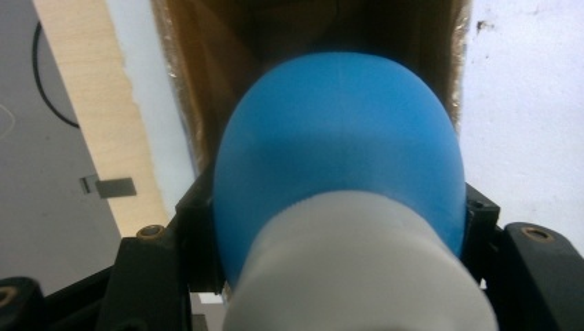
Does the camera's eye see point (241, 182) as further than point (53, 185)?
No

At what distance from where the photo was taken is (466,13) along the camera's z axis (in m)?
0.092

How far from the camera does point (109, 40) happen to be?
0.917ft

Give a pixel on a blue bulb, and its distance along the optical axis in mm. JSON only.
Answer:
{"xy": [338, 145], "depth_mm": 75}

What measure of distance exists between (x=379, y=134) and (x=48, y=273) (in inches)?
63.00

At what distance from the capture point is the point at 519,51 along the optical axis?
0.237 m

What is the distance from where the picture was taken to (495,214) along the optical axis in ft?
0.287

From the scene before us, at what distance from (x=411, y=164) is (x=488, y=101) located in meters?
0.226

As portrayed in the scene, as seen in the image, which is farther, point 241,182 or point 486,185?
point 486,185

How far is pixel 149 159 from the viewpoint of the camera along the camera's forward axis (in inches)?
12.44

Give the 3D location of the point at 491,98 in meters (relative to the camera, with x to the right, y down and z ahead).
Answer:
(0.167, -0.057, 0.250)

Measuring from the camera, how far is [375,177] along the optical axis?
75 mm

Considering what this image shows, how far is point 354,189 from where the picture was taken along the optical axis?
7.4 cm

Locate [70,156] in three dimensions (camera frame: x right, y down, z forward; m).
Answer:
(-0.776, -0.033, 1.039)

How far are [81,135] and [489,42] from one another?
3.817 ft

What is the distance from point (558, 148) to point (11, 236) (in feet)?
5.407

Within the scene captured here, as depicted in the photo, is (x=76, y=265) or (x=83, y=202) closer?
(x=83, y=202)

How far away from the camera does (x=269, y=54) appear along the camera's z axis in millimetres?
254
